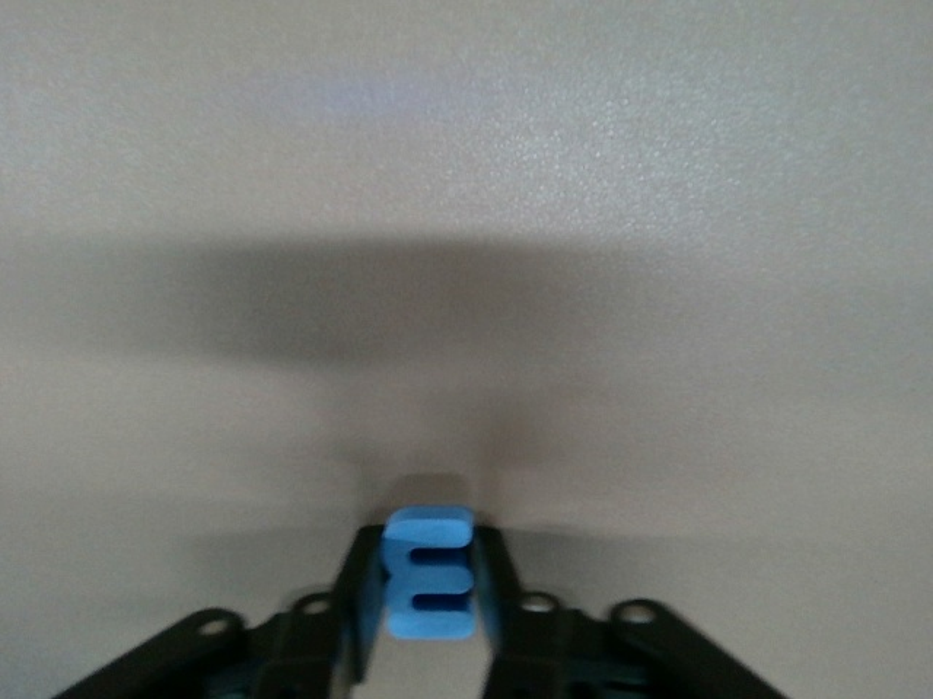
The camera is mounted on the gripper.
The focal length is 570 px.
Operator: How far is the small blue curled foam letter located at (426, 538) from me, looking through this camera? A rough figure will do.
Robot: About 14 centimetres.
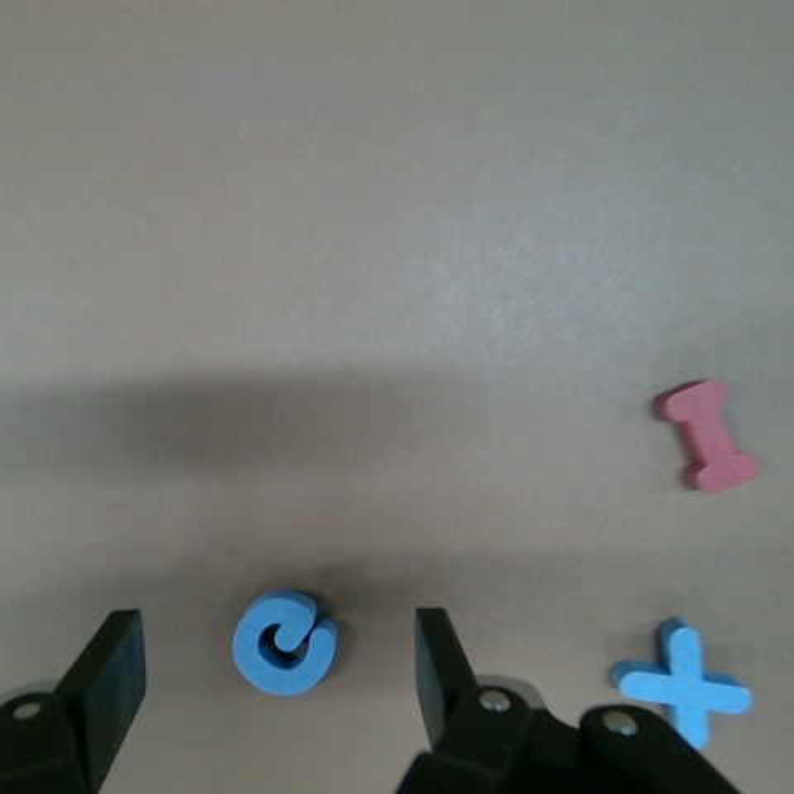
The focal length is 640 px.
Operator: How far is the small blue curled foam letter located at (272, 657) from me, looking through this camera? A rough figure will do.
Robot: About 20 centimetres.
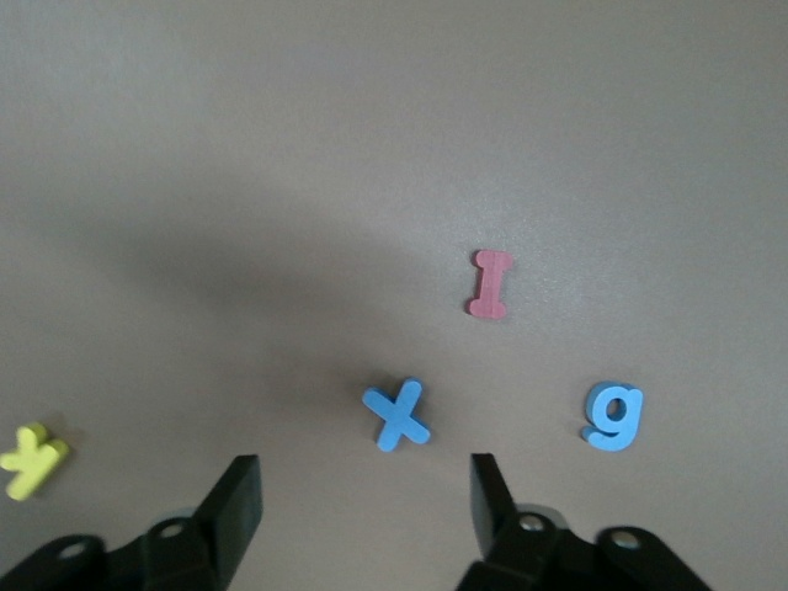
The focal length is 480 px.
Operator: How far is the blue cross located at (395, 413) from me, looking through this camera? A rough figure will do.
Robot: About 23 centimetres.
